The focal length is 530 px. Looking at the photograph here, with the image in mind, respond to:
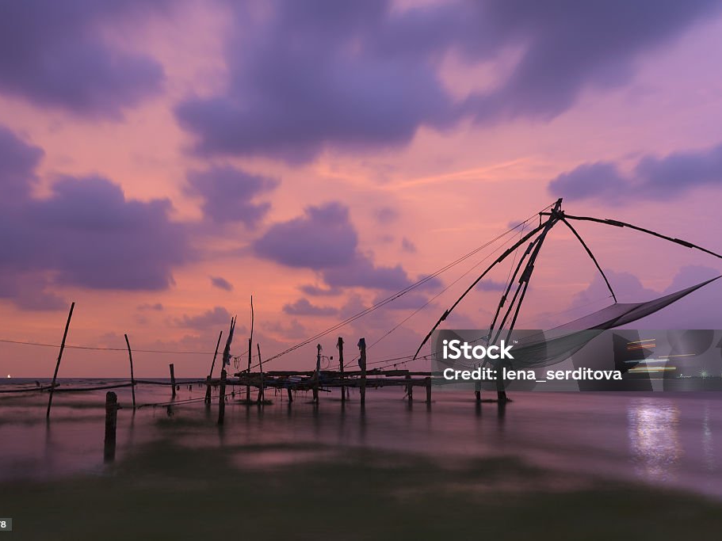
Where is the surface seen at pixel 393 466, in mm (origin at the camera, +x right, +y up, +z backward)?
(862, -5242, -13990)

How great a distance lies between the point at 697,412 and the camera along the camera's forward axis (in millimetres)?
40795

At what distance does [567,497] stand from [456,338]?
28.3m

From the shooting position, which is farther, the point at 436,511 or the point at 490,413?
the point at 490,413

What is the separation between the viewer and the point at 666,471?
46.0 feet

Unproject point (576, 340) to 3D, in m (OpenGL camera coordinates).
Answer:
(9.35, -3.04, -22.95)

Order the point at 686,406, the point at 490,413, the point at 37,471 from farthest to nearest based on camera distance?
the point at 686,406, the point at 490,413, the point at 37,471

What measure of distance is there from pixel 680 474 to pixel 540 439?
23.2 feet

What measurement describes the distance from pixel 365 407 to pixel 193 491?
1070 inches

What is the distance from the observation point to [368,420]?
89.1 ft

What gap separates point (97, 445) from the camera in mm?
17545

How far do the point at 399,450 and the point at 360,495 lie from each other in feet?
20.2

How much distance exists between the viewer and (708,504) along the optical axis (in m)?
10.6

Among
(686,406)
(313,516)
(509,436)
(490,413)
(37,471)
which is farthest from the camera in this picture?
(686,406)

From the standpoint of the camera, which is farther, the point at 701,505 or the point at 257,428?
the point at 257,428

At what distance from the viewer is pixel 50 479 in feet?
40.7

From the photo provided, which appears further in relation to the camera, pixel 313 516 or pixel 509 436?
pixel 509 436

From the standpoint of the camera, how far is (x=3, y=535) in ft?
27.5

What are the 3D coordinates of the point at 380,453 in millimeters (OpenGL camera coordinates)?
(585, -5672, -16243)

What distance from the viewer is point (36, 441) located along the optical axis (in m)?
19.1

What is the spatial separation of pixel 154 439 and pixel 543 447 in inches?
551

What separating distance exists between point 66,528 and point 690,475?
14344 millimetres

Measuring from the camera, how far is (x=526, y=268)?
22235 millimetres
